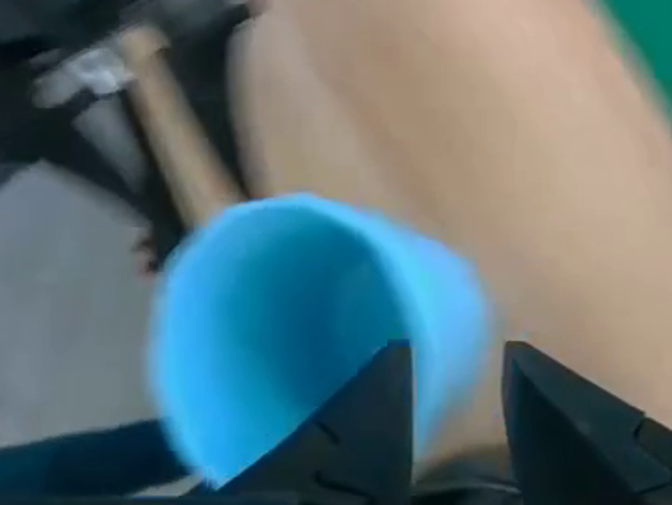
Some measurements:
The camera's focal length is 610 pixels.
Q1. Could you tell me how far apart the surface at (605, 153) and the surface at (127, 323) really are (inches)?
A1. 54.3 inches.

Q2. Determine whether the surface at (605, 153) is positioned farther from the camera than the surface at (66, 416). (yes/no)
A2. No.

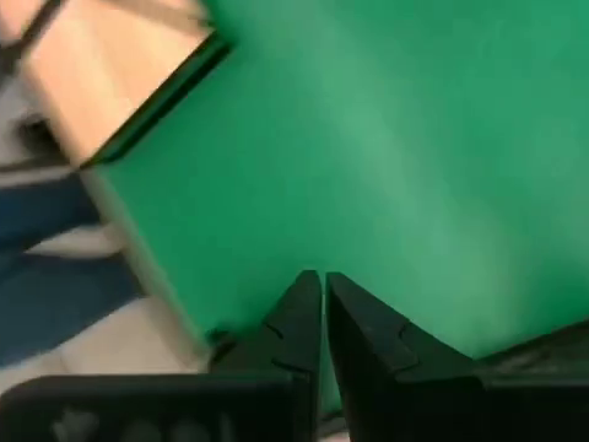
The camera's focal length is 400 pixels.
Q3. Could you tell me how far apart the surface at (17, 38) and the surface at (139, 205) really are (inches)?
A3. 8.2 inches.

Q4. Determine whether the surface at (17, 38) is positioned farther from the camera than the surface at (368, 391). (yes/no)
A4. Yes.

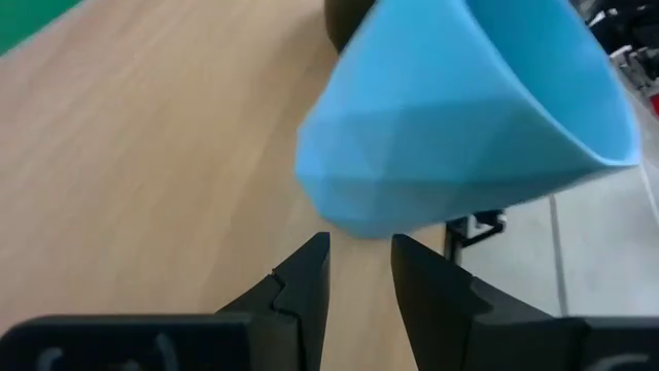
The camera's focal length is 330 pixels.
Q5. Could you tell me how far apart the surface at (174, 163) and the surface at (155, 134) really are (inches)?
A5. 0.5 inches.

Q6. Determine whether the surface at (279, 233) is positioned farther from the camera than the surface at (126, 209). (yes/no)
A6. Yes.

